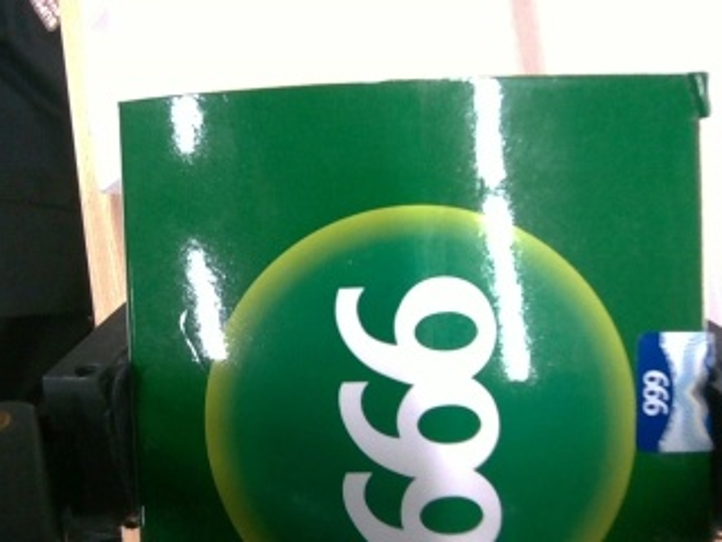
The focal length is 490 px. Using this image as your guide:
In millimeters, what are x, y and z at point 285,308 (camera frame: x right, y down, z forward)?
(-10, 5, 67)

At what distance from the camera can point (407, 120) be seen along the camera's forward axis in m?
0.064

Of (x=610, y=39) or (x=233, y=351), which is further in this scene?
(x=610, y=39)

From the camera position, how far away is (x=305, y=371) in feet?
0.220

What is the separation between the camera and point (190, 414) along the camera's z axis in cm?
6.9

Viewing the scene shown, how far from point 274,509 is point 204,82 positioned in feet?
0.748

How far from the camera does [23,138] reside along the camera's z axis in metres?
0.247

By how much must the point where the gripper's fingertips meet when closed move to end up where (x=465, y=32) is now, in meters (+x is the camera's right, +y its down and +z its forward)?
(0.050, -0.136, 0.151)

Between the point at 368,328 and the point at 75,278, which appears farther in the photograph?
the point at 75,278

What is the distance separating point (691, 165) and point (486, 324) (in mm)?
35

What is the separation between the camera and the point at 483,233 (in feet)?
0.215

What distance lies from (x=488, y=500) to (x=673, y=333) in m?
0.034

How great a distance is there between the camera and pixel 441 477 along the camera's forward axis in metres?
0.068

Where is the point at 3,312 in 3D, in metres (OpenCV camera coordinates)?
(-0.172, 0.020, 0.229)

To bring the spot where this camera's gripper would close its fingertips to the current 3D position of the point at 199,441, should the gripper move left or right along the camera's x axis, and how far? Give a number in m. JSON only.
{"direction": "left", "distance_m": 0.029}

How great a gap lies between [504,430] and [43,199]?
0.261 m

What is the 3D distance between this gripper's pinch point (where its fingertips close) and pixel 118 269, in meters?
0.175

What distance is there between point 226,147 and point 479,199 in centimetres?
3.5

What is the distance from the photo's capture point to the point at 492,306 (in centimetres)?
6.6

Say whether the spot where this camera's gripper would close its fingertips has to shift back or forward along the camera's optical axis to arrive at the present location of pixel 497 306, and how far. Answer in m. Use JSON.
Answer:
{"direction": "back", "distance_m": 0.046}

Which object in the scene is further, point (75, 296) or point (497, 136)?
point (75, 296)

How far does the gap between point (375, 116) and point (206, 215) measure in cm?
2.7

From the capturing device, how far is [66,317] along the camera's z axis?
255 mm

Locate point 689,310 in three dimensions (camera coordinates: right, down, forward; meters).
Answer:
(0.045, 0.005, 0.068)

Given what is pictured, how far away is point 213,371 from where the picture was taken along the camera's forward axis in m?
0.068
